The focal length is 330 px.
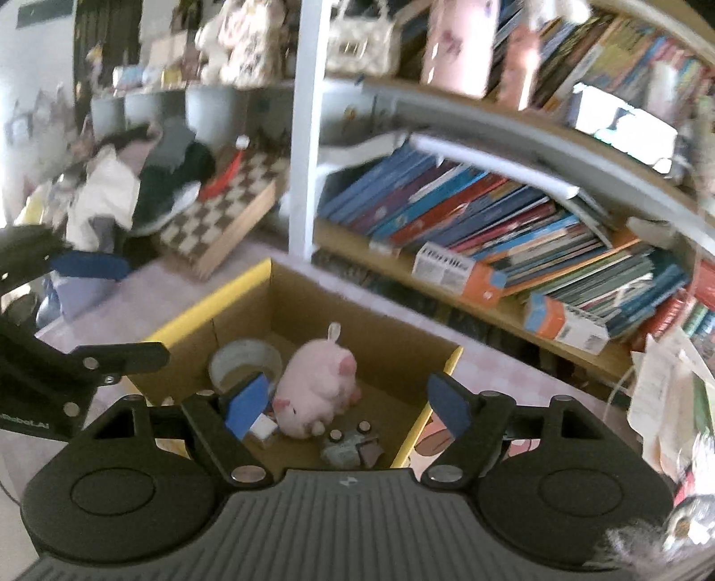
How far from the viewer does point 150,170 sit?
543 millimetres

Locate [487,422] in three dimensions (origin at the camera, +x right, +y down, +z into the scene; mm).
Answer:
(35, 31, 73)

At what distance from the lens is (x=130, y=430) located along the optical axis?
6.9 centimetres

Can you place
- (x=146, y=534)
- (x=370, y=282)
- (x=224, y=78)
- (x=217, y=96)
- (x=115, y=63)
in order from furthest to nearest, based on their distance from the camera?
(x=115, y=63)
(x=217, y=96)
(x=370, y=282)
(x=224, y=78)
(x=146, y=534)

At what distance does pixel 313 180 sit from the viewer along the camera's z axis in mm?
517

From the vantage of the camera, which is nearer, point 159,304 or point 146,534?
point 146,534

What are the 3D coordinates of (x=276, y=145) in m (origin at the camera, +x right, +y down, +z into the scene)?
(-0.154, -0.338, 0.678)

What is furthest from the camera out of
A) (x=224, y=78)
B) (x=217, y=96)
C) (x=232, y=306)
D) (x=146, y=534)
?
(x=217, y=96)

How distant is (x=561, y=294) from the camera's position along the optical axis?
454 millimetres

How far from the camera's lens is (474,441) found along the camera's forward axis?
6.6 cm

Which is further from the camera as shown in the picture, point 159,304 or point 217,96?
point 217,96

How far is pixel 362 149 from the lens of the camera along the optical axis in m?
0.48

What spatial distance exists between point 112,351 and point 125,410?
0.07 meters

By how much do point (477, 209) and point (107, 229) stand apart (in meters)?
0.64

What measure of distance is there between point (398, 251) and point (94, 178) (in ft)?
1.91

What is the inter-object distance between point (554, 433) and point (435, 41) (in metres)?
0.43

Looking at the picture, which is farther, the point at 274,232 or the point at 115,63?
the point at 115,63

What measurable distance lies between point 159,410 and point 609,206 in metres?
0.66

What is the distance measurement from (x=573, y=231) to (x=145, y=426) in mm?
532

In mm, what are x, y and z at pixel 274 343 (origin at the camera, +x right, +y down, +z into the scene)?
(-95, 62, 433)

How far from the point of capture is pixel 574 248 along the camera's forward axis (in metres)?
0.42

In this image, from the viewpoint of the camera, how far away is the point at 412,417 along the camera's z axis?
14.14 inches

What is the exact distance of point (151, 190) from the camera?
54.0 centimetres
